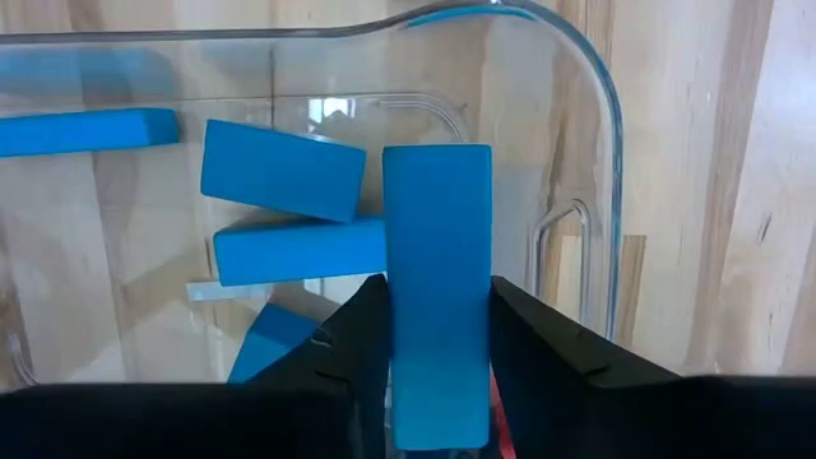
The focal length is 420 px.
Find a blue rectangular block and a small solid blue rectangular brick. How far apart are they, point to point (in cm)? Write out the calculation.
Blue rectangular block: at (307, 250), depth ≈ 17.6 cm
Small solid blue rectangular brick: at (129, 128), depth ≈ 16.0 cm
Gap in the image plane ≈ 8.2 cm
Depth gap = 17.6 - 16.0 = 1.6 cm
Straight-line distance = sqrt(gap in the image plane^2 + depth gap^2) = sqrt(8.2^2 + 1.6^2) = 8.4 cm
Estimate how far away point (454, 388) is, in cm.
9.6
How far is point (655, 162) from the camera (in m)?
0.199
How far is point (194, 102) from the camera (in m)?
0.184
